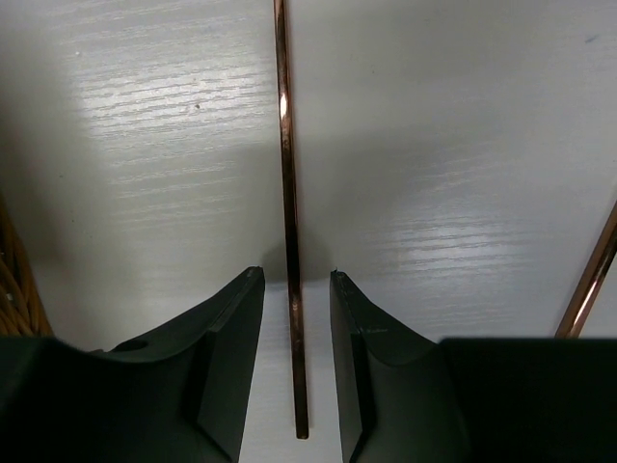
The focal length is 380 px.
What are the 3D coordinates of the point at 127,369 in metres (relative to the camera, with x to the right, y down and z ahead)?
(-0.021, 0.016, 0.044)

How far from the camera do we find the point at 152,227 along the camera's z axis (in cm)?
14.9

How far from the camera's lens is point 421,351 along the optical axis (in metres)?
0.07

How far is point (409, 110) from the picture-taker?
135 mm

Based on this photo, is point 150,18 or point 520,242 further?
point 520,242

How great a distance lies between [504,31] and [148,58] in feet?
0.39

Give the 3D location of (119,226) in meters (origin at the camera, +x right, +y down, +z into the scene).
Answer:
(-0.074, -0.003, 0.148)

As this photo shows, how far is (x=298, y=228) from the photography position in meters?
0.15

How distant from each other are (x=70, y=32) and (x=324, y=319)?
0.14m

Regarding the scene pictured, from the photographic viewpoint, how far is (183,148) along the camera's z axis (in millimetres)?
138

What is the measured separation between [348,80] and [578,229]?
11.1cm

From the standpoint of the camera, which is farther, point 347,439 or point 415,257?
point 415,257

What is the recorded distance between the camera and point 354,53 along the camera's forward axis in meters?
0.13

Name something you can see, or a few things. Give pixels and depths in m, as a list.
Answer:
- stick [283,145]: 0.138 m

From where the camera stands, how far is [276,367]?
175 mm

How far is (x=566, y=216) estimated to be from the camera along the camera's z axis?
15.1cm

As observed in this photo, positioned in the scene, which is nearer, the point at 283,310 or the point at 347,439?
the point at 347,439

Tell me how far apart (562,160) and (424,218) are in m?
0.06
